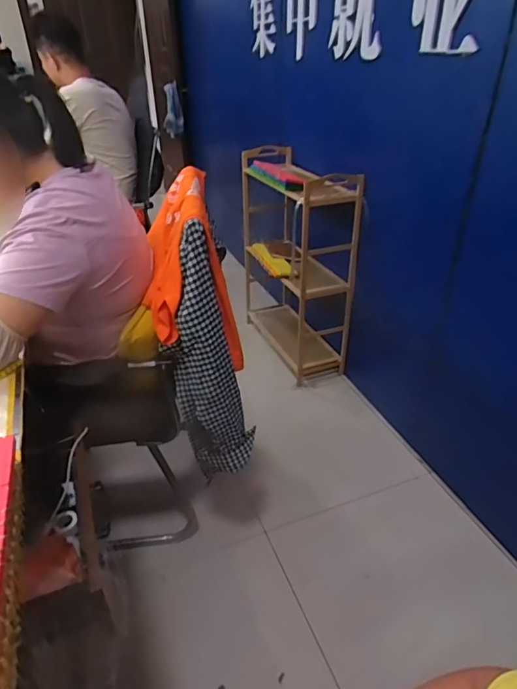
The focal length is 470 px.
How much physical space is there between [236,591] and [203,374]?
62.8cm

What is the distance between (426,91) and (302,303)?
2.328 ft

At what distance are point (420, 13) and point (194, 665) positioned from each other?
165.3 cm

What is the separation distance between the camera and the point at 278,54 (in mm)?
1910

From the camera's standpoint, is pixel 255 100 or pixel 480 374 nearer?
pixel 480 374

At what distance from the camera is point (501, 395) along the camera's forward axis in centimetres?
118.6

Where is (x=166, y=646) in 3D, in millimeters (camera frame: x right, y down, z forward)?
(-217, 711, 1096)

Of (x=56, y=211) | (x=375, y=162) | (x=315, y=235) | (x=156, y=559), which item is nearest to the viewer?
(x=56, y=211)

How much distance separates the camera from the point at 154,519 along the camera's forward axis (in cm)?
135.8

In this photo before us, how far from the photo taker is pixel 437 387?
4.637 feet

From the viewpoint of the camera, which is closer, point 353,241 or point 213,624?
point 213,624

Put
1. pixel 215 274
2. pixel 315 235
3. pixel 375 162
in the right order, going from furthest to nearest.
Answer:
1. pixel 315 235
2. pixel 375 162
3. pixel 215 274

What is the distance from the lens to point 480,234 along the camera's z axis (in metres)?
1.066

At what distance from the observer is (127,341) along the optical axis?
94.0 cm

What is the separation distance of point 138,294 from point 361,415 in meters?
1.049

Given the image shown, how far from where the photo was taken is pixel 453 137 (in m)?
1.117

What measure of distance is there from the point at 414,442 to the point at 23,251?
4.254ft

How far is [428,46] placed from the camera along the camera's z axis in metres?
1.147

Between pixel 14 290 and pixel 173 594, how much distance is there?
85.6 centimetres

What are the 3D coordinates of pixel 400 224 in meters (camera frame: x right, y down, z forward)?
(0.433, -0.365, 1.423)

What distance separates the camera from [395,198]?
141.9 cm

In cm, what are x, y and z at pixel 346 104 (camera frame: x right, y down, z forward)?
(28.8, -78.7, 153.1)

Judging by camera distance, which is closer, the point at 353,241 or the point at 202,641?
the point at 202,641
